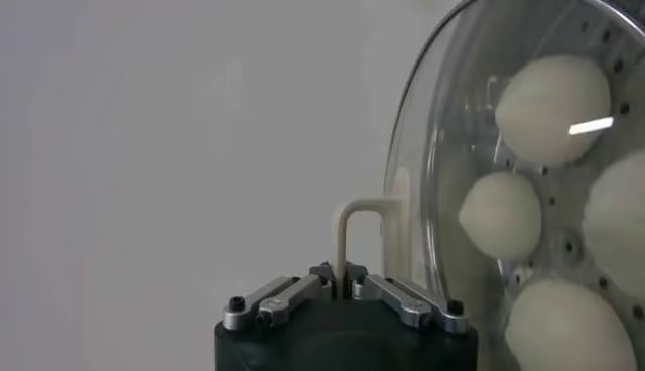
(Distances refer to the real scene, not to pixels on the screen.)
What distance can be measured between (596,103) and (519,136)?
5.0cm

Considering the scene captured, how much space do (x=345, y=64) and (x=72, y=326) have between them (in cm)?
61.1

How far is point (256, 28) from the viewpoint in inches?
21.02

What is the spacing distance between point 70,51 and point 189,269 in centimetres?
41.3

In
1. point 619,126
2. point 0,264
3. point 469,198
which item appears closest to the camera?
point 619,126

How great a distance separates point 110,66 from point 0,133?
21.3 centimetres

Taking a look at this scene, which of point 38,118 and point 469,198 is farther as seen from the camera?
point 38,118

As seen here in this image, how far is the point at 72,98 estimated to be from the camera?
54.3 centimetres

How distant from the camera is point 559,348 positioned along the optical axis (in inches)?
6.70

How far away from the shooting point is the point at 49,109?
543 mm

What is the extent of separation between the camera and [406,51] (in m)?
0.538

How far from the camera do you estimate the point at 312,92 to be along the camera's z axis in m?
0.537

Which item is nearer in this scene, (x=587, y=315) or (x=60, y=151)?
(x=587, y=315)

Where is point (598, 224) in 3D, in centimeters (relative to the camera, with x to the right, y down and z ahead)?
(13.2, 1.8, 15.8)

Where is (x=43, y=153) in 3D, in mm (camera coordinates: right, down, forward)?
(-462, -54, 540)

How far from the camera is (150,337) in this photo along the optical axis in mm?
528

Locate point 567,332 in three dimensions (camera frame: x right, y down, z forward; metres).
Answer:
(0.127, 0.076, 0.171)

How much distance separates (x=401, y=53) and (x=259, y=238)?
377 mm

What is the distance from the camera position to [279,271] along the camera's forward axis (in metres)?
0.533

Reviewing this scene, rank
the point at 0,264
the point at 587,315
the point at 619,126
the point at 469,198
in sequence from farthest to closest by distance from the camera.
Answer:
1. the point at 0,264
2. the point at 469,198
3. the point at 619,126
4. the point at 587,315

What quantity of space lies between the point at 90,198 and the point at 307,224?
0.359 meters

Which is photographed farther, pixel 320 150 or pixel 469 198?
pixel 320 150

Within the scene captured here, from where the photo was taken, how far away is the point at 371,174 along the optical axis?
0.537 metres
